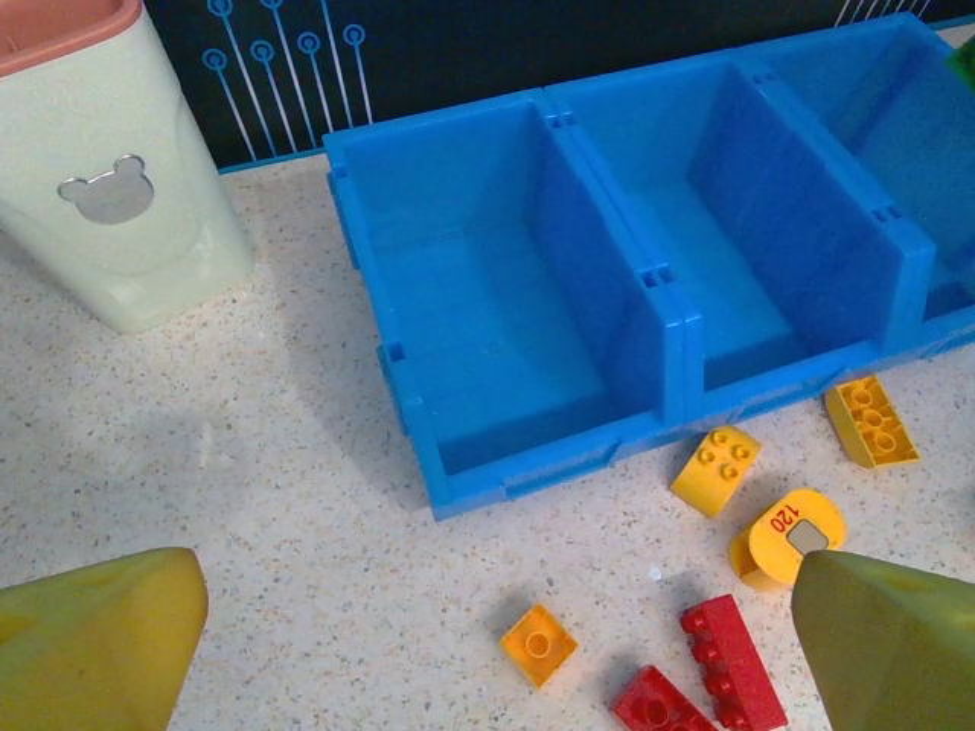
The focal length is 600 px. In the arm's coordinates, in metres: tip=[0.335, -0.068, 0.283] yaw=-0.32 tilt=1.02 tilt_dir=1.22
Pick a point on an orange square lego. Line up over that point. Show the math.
Orange square lego: at (540, 643)
Going straight down, the gripper lands at: (480, 682)
Gap right in the picture ≈ 0.032 m
Gap up in the picture ≈ 0.018 m
Picture right, in the arm's axes = (cos(yaw), sin(yaw)) = (cos(-0.32), sin(-0.32)) = (0.949, -0.315)
Picture up, in the arm's axes = (-sin(yaw), cos(yaw)) = (0.315, 0.949)
Move = gap right × picture right + gap up × picture up = 0.032 × (0.949, -0.315) + 0.018 × (0.315, 0.949) = (0.036, 0.007) m
Goal = tip + move = (0.335, -0.068) + (0.036, 0.007) = (0.371, -0.061) m
Length of the move = √(0.036² + 0.007²) = 0.037 m
Lined up already (within 0.02 m)? 0.037 ≥ 0.02, so no
